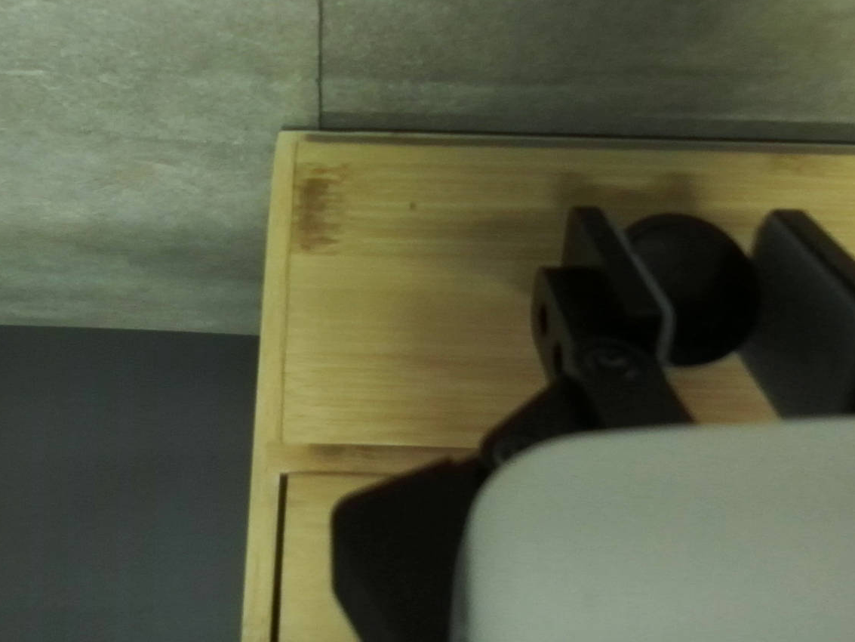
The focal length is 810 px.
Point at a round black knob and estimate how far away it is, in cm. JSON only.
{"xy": [697, 288], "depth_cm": 15.6}
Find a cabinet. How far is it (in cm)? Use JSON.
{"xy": [426, 295], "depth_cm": 18.3}
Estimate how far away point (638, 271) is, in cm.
13.0
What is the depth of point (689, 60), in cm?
17.4
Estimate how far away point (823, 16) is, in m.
0.156
